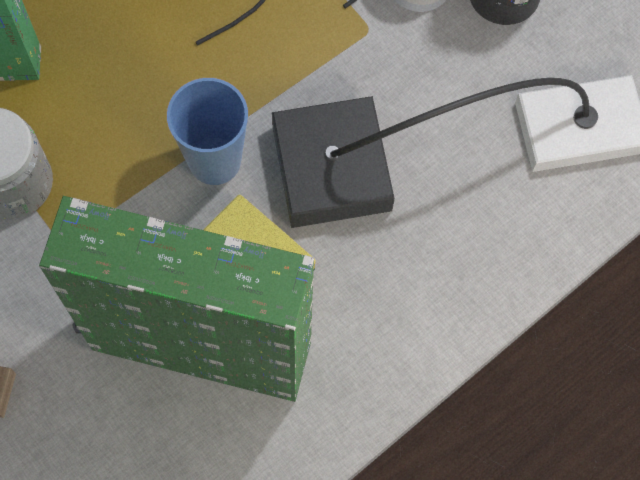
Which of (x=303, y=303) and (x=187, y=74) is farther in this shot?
(x=187, y=74)

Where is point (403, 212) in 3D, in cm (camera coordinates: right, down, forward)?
(8.3, -2.7, 128.9)

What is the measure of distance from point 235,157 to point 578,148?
13.36 inches

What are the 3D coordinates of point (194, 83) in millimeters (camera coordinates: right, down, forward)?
(-116, -145, 1207)

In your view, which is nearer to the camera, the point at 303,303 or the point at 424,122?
the point at 303,303

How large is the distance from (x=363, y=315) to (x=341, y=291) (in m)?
0.03

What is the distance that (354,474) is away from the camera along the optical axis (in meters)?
1.21

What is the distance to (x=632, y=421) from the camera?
2.06m

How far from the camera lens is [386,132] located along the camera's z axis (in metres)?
1.17

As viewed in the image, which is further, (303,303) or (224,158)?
(224,158)

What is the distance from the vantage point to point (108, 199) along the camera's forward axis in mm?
1288

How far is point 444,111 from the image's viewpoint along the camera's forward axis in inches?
45.58

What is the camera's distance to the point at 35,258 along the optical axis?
1.27 meters

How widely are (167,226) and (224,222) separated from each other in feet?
0.85

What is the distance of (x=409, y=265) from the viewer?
4.172ft

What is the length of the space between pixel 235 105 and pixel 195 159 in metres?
0.06

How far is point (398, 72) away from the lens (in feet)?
4.39
